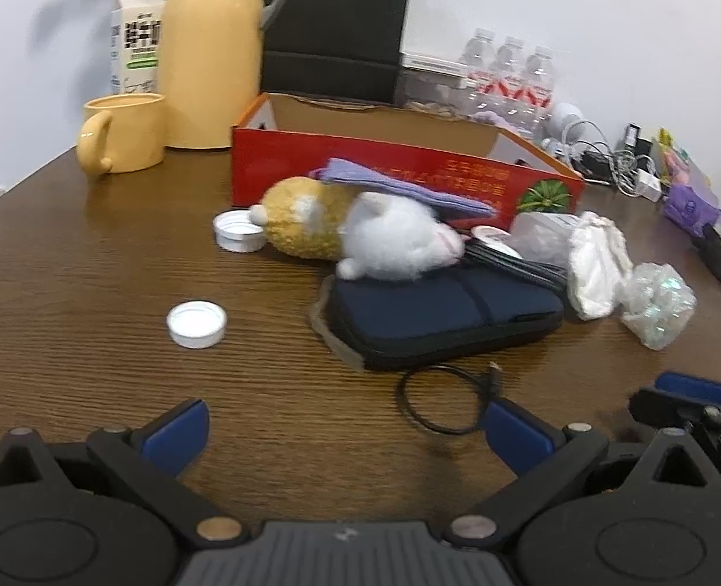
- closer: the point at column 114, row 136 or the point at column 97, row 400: point at column 97, row 400
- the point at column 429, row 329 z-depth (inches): 8.4
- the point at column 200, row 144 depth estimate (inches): 19.3
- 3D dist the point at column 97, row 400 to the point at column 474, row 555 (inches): 7.1
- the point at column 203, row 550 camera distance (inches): 2.1
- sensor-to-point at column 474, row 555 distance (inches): 2.1
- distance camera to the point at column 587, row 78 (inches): 29.0
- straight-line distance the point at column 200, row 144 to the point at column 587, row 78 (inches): 30.0
